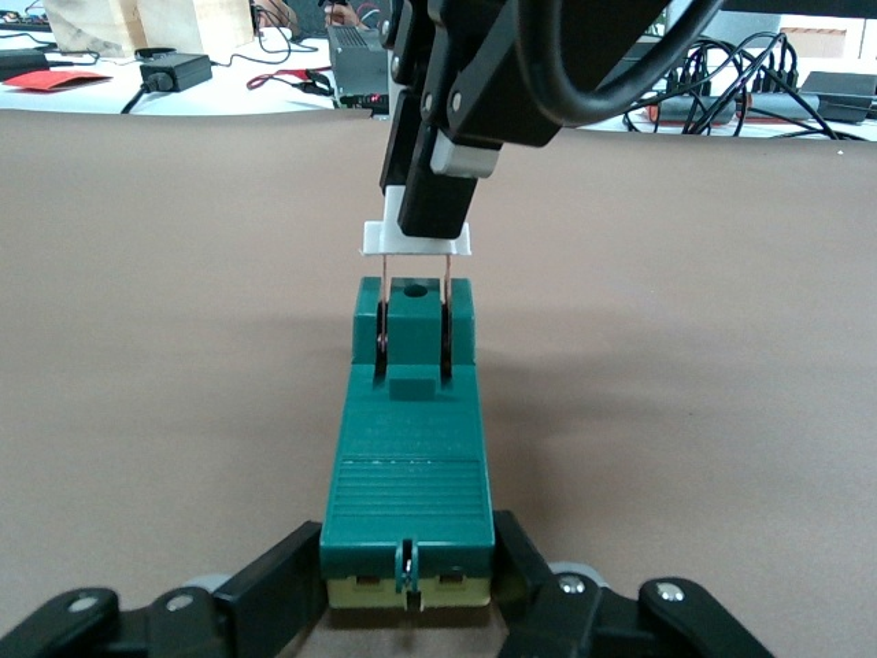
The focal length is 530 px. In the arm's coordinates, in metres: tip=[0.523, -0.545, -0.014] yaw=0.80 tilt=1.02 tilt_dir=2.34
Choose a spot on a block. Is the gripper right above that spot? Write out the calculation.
Block: at (407, 453)
Spot straight below the gripper: (409, 535)
Offset right in the picture ≈ -0.001 m
Offset up in the picture ≈ 0.005 m
Picture right, in the arm's axes = (cos(yaw), sin(yaw)) = (cos(0.80), sin(0.80)) = (0.697, 0.717)
Picture up, in the arm's axes = (-sin(yaw), cos(yaw)) = (-0.717, 0.697)
Move = offset right × picture right + offset up × picture up = -0.001 × (0.697, 0.717) + 0.005 × (-0.717, 0.697) = (-0.004, 0.003) m
Target = tip + move = (0.523, -0.545) + (-0.004, 0.003) = (0.519, -0.542) m
Length of the move = √((-0.004)² + 0.003²) = 0.005 m
Lined up (within 0.02 m)? 0.005 < 0.02, so yes
